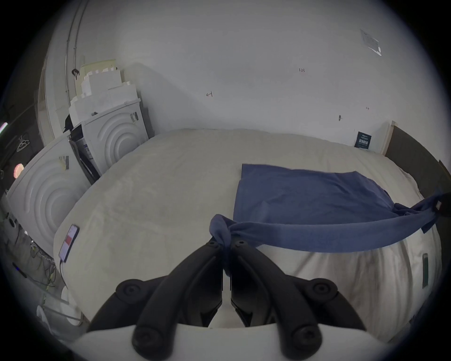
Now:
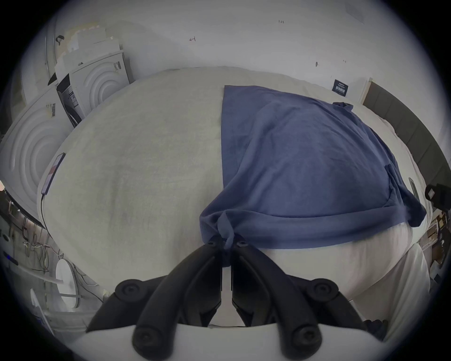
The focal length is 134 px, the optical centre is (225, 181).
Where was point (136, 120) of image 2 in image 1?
[140, 242]
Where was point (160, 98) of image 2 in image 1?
[165, 206]
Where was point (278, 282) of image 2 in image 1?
on the gripper
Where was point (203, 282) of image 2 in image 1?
on the gripper
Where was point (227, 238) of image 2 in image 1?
on the gripper
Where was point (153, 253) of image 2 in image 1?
out of view
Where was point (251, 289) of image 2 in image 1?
on the gripper
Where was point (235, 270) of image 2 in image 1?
on the gripper
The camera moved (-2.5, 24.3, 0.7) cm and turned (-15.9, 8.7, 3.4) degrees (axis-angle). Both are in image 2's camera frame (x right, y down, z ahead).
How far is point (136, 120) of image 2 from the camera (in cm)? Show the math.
Match in image 1: (140, 242)
Lens distortion: too large to triangulate
Depth ≈ 26.2 cm
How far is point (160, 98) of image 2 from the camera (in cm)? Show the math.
Match in image 1: (165, 206)
Lens distortion: too large to triangulate
Depth ≈ 33.1 cm
